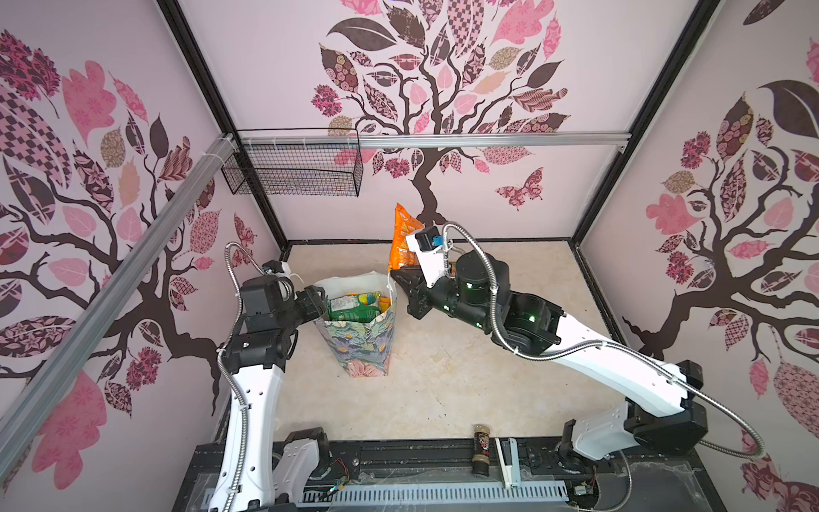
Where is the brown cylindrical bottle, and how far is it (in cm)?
(480, 459), 73.2 cm
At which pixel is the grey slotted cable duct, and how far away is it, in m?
(420, 493), 0.713 m
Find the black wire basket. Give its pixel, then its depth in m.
(281, 160), 0.961 m
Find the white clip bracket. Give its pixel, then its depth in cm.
(512, 476), 70.9 cm
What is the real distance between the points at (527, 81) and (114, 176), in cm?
95.8
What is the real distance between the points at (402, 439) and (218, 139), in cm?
95.4
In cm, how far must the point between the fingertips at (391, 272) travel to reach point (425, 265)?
11.2
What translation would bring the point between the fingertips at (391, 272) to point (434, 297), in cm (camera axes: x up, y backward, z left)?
-4.0, 7.9, -7.7
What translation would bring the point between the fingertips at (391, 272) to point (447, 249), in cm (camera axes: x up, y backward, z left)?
3.4, 11.2, -9.5
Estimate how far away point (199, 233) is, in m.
0.796
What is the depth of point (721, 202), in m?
0.690
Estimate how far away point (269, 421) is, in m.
0.453
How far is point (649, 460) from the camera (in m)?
0.762
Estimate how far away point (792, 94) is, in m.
0.560
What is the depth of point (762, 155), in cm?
60.8
